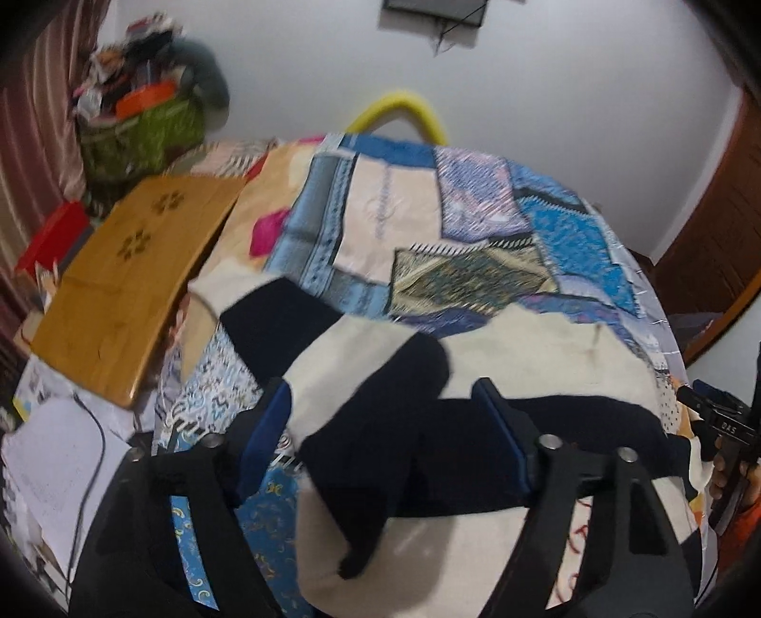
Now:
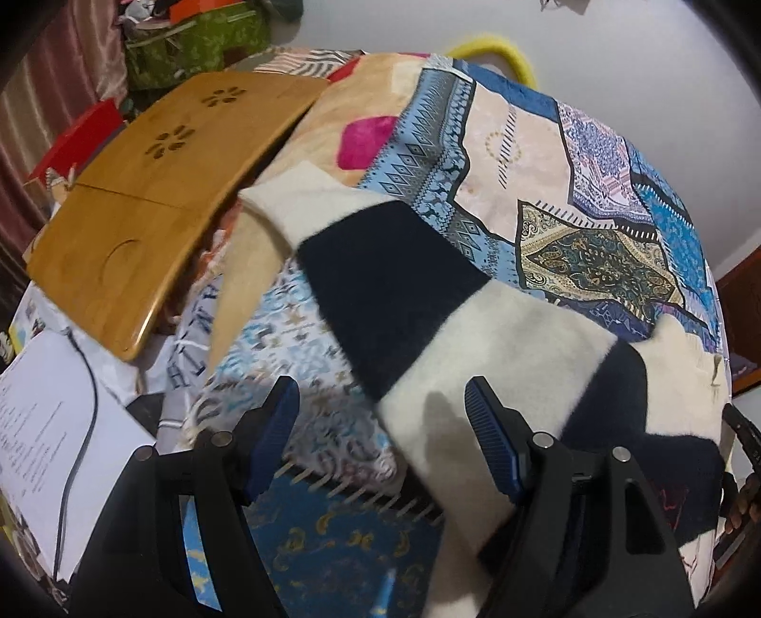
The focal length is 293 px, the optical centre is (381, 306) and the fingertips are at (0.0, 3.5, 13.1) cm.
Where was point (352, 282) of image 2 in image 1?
[251, 332]
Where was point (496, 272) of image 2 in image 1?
[367, 310]
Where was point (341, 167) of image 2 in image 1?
[252, 256]
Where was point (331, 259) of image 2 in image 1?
[240, 322]
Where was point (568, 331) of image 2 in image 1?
[382, 336]
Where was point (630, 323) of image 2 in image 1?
[468, 319]
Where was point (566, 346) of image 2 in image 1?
[378, 346]
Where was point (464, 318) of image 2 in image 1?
[321, 343]
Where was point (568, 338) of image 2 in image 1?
[381, 341]
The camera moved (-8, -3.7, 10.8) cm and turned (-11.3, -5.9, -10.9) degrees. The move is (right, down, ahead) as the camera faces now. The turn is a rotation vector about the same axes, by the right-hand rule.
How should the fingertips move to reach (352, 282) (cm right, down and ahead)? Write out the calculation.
Match in image 1: (251, 332)
Lens distortion: too large to triangulate
Depth by eye ≈ 16.5 cm
Right of the camera = (x - centre x) * depth / focal length = (352 - 381) * 16.5 / 293 = -1.6 cm
Down from the camera = (y - centre y) * depth / focal length = (282 - 306) * 16.5 / 293 = -1.4 cm
Offset = (right, down, depth) - fingertips = (-1.6, -1.4, 16.5) - (0.0, 3.5, 13.1) = (-1.6, -4.9, 3.4) cm
Between the fingers? no
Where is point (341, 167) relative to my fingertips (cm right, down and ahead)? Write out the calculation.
Match in image 1: (252, 256)
Lens distortion: too large to triangulate
Depth by eye ≈ 26.1 cm
Right of the camera ≈ -4.0 cm
Down from the camera ≈ -13.6 cm
Offset = (right, down, depth) - fingertips = (-4.0, -13.6, 26.1) - (0.0, 3.5, 13.1) = (-4.0, -17.1, 13.0) cm
Between the fingers? no
